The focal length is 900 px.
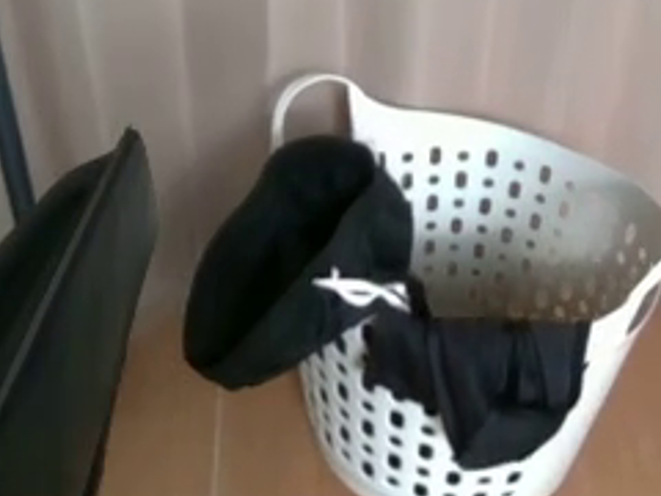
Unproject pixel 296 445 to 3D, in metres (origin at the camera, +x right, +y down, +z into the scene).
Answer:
(-0.038, 0.235, 1.088)

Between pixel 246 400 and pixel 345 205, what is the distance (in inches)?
14.88

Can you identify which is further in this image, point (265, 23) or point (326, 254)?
point (265, 23)

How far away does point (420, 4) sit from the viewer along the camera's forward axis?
3.290ft

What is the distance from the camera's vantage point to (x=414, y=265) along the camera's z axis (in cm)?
117.3

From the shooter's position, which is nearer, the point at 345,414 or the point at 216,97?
the point at 345,414

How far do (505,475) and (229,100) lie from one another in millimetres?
548

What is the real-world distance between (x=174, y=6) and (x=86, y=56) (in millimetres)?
127

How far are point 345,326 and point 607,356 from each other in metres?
0.233

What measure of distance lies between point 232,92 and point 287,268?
0.338 m

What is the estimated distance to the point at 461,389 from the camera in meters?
0.746

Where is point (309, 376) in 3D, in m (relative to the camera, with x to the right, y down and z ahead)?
(-0.020, 0.140, 0.998)

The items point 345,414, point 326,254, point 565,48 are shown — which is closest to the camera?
point 326,254

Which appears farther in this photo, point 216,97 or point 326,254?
point 216,97

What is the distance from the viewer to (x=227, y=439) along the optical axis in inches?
43.02

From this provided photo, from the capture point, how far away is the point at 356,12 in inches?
41.42

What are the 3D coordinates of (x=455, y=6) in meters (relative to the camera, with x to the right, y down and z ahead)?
(0.147, -0.280, 1.025)

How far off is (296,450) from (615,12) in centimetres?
65.2

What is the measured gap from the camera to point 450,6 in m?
1.021

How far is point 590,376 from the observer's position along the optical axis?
791mm

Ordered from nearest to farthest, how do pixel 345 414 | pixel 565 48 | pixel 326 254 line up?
pixel 326 254
pixel 345 414
pixel 565 48

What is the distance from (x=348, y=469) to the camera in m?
0.988

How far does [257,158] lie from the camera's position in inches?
44.78
